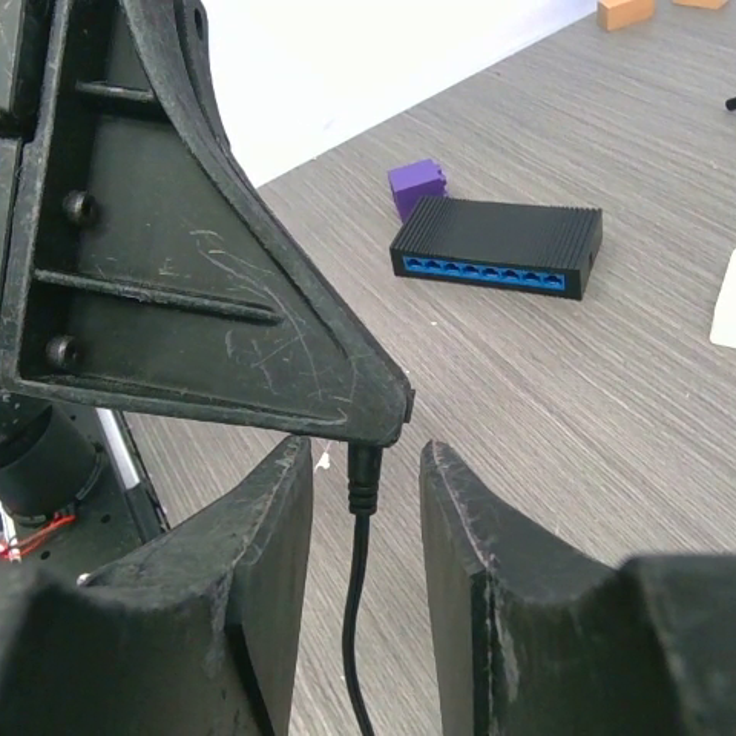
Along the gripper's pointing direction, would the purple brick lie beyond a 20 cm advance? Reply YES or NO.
YES
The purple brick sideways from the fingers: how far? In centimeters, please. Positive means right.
3.8
